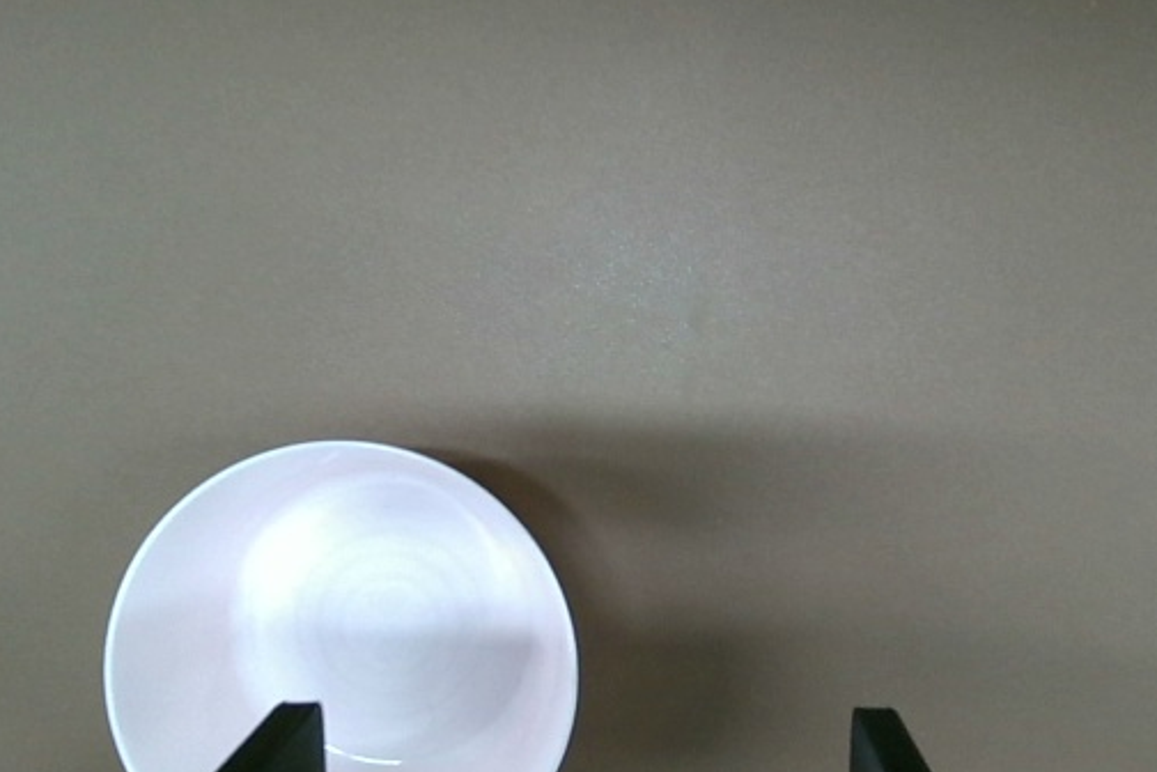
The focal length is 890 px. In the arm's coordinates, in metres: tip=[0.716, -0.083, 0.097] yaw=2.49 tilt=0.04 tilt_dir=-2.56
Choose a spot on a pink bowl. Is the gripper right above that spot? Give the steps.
Pink bowl: at (343, 669)
Where the gripper would land: (610, 573)
Offset right in the picture: about -0.082 m
Offset up in the picture: about -0.028 m
Picture right, in the arm's axes = (cos(yaw), sin(yaw)) = (cos(2.49), sin(2.49)) = (-0.795, 0.606)
Picture up, in the arm's axes = (-sin(yaw), cos(yaw)) = (-0.606, -0.795)
Move = offset right * picture right + offset up * picture up = -0.082 * (-0.795, 0.606) + (-0.028) * (-0.606, -0.795) = (0.082, -0.027) m
Goal = tip + move = (0.716, -0.083) + (0.082, -0.027) = (0.798, -0.110) m
Distance to move = sqrt(0.082^2 + (-0.027)^2) = 0.086 m
Lined up (within 0.02 m)? 0.086 >= 0.02, so no
